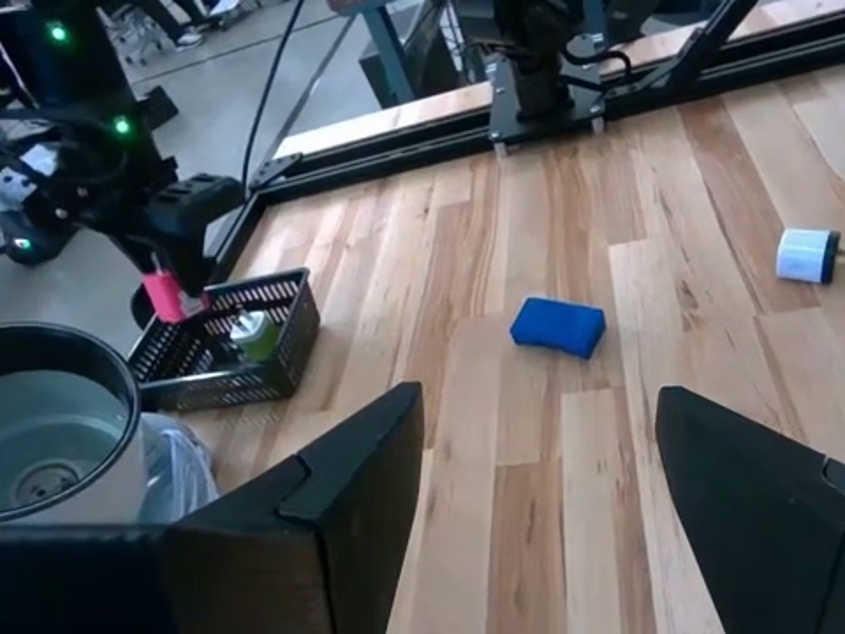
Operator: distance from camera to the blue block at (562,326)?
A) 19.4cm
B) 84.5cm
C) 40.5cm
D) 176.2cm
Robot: C
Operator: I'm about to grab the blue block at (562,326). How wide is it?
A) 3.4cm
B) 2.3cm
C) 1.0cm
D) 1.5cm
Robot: A
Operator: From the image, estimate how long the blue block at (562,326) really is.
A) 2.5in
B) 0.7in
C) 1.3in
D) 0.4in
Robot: A
